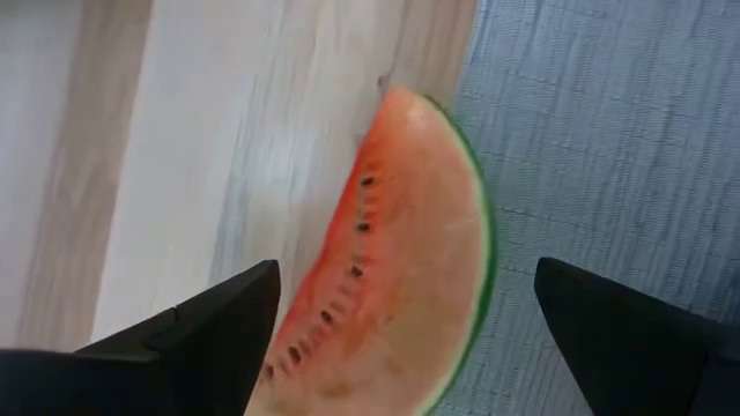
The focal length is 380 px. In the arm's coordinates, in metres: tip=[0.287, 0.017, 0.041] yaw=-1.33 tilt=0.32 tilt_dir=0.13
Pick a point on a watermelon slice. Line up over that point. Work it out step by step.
Watermelon slice: at (398, 266)
Where the gripper would land: (402, 267)
Gap right in the picture ~ -0.001 m
Gap up in the picture ~ 0.000 m
Picture right, in the arm's axes = (cos(yaw), sin(yaw)) = (cos(-1.33), sin(-1.33)) = (0.238, -0.971)
Picture up, in the arm's axes = (-sin(yaw), cos(yaw)) = (0.971, 0.238)
Move = gap right * picture right + gap up * picture up = -0.001 * (0.238, -0.971) + 0.000 * (0.971, 0.238) = (0.000, 0.001) m
Target = tip + move = (0.287, 0.017) + (0.000, 0.001) = (0.287, 0.018) m
Length of the move = sqrt(0.000**2 + 0.001**2) = 0.001 m
Lined up already (within 0.02 m)? 0.001 < 0.02, so yes
